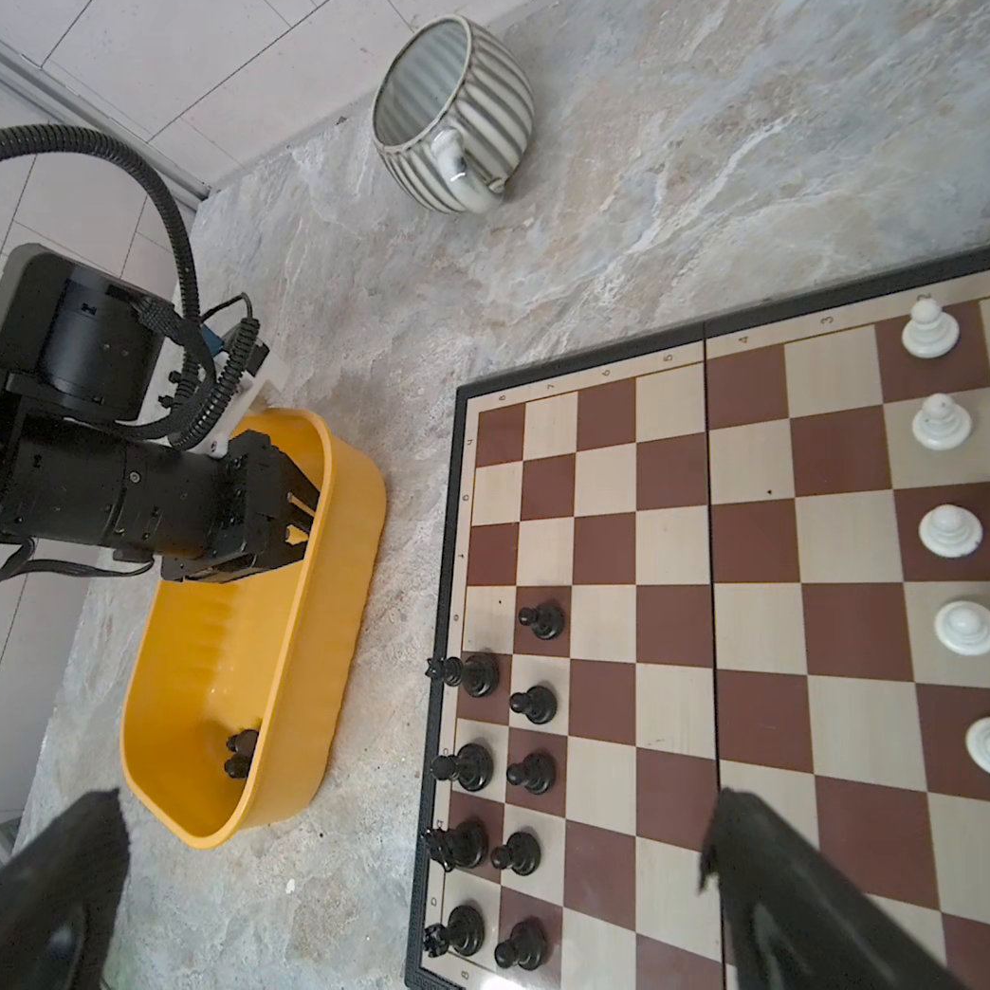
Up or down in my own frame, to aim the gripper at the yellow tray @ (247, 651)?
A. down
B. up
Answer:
A.
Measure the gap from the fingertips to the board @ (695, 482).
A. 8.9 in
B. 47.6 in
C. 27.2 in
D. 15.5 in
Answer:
A.
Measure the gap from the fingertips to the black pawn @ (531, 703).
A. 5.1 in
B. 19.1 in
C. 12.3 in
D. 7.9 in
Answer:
D.
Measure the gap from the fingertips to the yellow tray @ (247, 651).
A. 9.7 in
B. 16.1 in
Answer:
B.
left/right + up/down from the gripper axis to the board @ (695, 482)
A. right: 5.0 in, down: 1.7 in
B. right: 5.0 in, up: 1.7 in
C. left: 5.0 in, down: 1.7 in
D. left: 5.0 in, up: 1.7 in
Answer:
A.
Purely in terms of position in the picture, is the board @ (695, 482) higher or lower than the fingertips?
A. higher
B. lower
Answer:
A.
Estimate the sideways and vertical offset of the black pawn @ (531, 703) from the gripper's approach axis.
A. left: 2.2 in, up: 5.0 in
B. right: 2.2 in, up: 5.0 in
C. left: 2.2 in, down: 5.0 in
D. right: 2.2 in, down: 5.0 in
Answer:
D.
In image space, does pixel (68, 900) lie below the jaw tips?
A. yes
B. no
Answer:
A.
